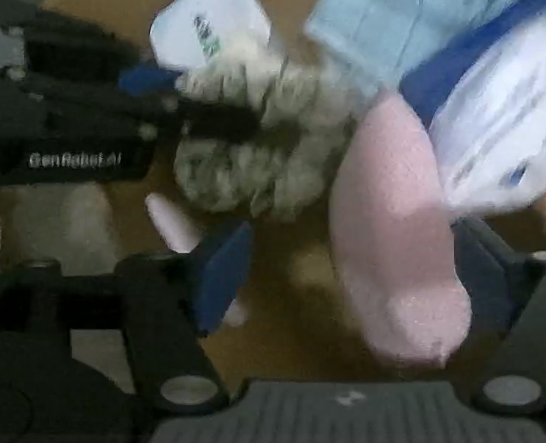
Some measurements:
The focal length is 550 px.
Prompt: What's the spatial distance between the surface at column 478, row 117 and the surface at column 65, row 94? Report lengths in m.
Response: 0.160 m

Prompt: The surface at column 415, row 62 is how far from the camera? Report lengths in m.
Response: 0.258 m

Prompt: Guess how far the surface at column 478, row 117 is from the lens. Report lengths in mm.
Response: 200 mm

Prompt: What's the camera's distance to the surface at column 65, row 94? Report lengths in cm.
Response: 19.1 cm

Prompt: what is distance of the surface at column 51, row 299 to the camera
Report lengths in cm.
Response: 8.4 cm

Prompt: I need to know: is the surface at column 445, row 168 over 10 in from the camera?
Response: nope

